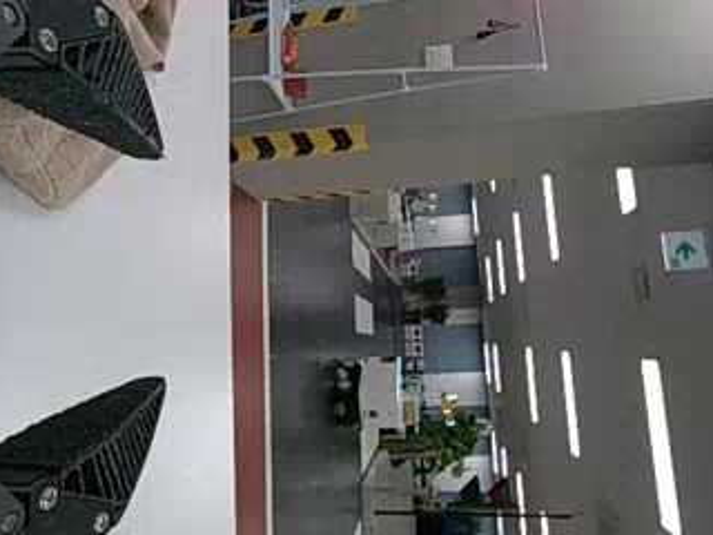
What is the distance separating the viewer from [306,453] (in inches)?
154.43

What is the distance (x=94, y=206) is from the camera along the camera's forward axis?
39.4 centimetres

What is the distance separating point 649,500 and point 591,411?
1.36 meters

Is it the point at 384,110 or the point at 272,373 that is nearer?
the point at 384,110

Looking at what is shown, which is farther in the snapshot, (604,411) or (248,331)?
(604,411)

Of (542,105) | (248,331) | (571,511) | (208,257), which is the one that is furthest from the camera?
(571,511)

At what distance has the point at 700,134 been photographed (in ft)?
7.65

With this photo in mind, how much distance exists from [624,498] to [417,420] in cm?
447.2

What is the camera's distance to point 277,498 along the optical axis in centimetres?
314.5

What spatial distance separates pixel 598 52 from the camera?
6.885 feet

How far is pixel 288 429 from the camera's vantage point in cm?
350.1

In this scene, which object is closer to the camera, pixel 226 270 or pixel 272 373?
pixel 226 270

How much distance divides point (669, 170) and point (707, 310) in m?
0.97

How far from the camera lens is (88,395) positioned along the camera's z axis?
0.37m

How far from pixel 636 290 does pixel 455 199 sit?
9464 millimetres

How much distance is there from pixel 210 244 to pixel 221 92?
0.700ft

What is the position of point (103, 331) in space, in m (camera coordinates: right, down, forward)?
(-0.207, 0.052, 0.390)

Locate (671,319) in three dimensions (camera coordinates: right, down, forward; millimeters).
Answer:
(2175, 362, 3346)

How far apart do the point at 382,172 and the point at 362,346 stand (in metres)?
4.88

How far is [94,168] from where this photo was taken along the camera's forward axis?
36.8cm

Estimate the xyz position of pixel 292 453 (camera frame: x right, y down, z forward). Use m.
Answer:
(-0.469, 1.368, 3.548)

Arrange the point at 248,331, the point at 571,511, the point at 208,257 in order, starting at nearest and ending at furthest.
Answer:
the point at 208,257 → the point at 248,331 → the point at 571,511

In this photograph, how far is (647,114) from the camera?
211.4 cm
